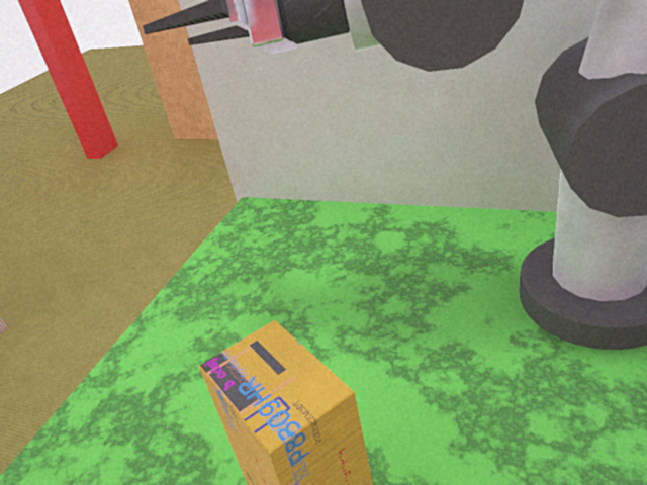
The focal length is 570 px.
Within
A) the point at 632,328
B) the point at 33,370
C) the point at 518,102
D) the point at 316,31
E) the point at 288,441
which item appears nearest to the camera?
the point at 288,441

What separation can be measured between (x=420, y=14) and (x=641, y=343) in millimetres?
343

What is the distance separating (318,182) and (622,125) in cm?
45.1

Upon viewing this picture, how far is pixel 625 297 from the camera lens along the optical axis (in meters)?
0.507

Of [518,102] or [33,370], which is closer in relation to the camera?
[518,102]

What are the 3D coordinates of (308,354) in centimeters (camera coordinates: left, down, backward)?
(0.9, 6.7, -33.9)

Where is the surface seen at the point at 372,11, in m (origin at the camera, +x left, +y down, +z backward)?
(-0.033, -0.157, -0.386)

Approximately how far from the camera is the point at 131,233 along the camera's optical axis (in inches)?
96.70

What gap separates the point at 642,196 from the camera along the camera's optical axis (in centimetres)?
42.8

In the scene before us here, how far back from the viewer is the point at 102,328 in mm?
1949

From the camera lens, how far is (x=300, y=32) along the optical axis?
1.401 ft

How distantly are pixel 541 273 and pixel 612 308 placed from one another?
74 mm

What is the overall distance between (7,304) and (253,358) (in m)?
2.168

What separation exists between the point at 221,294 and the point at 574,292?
0.381 meters

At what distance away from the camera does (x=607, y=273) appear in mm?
493

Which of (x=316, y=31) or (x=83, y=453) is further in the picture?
(x=83, y=453)

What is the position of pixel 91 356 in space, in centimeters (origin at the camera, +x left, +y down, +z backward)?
(75.3, 36.9, -184.2)

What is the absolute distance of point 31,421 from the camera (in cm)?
164.8

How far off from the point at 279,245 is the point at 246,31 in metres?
0.307

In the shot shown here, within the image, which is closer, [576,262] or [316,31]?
[316,31]

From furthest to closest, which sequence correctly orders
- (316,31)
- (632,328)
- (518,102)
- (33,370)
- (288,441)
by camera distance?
(33,370), (518,102), (632,328), (316,31), (288,441)

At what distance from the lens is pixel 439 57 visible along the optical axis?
0.399 meters

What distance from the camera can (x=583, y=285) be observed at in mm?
511
